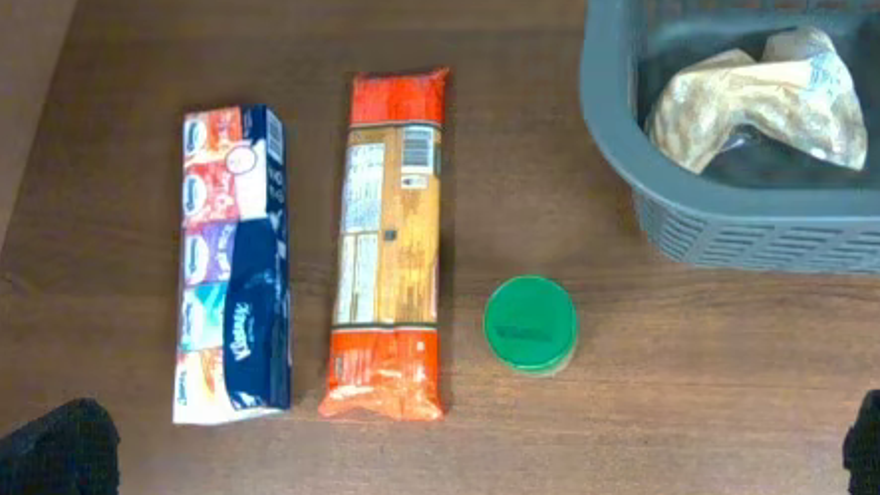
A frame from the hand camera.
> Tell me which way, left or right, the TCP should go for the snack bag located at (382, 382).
left
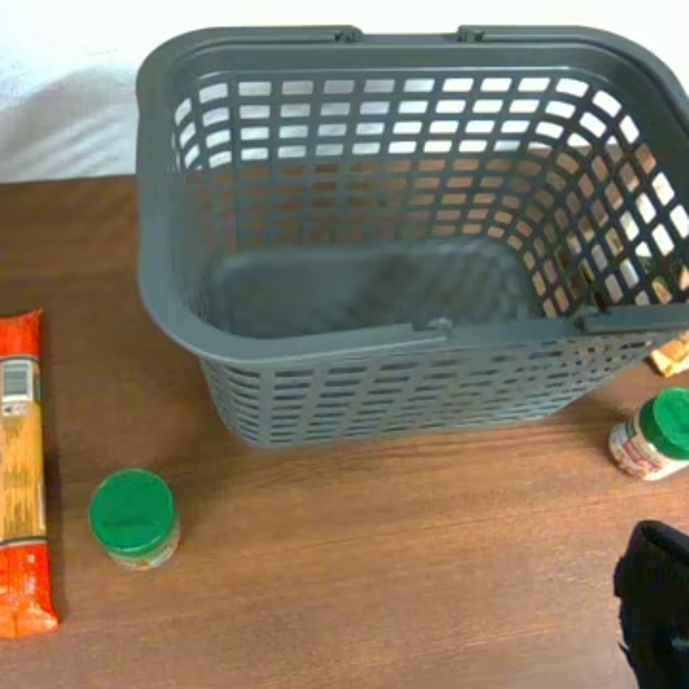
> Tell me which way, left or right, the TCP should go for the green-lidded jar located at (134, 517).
left
